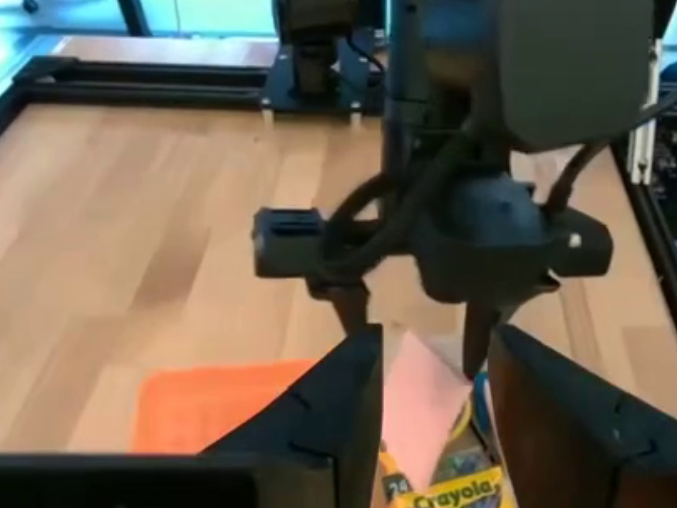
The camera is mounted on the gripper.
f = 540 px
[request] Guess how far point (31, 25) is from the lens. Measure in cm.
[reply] 269.8 centimeters
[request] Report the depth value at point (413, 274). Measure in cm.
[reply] 49.4 centimeters
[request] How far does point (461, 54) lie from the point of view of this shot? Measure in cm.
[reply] 18.4 centimeters
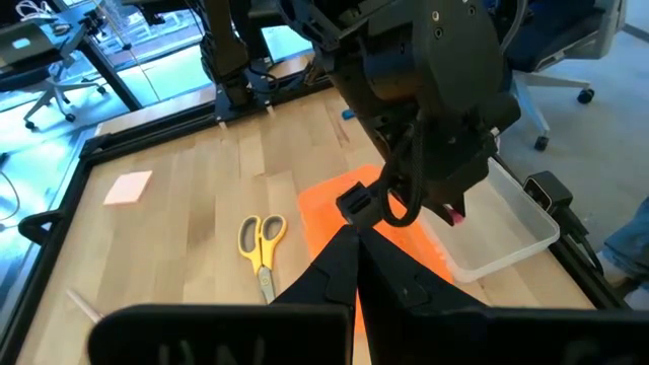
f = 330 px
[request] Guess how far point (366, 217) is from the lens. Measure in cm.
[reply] 29.4 centimeters
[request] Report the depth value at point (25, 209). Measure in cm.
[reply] 203.9 centimeters
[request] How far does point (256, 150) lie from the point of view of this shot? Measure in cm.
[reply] 62.9 centimeters
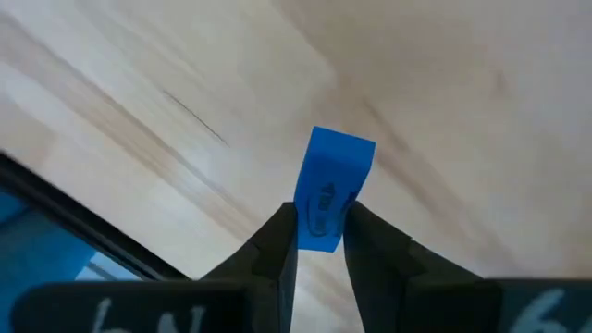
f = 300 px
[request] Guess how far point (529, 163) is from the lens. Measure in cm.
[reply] 13.6 centimeters
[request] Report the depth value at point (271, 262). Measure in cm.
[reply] 6.5 centimeters
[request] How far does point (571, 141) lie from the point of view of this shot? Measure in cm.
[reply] 12.8 centimeters
